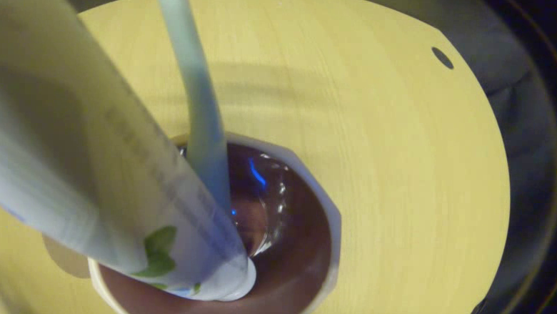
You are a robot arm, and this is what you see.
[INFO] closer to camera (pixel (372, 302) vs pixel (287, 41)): pixel (372, 302)
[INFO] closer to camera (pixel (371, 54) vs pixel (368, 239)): pixel (368, 239)
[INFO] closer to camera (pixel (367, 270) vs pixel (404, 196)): pixel (367, 270)
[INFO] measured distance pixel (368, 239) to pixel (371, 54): 9.9 in
